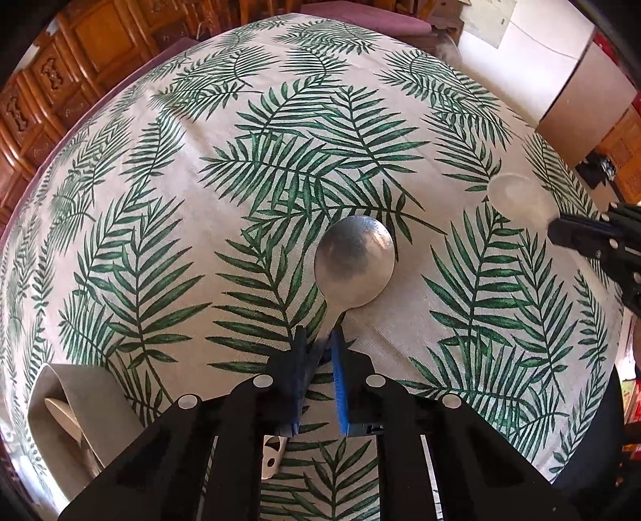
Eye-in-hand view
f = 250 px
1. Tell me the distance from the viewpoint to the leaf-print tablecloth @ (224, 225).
About 5.9 inches
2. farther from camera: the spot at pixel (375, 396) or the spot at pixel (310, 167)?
The spot at pixel (310, 167)
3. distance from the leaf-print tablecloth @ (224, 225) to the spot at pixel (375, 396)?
About 5.2 inches
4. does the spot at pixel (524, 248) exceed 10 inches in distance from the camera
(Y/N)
N
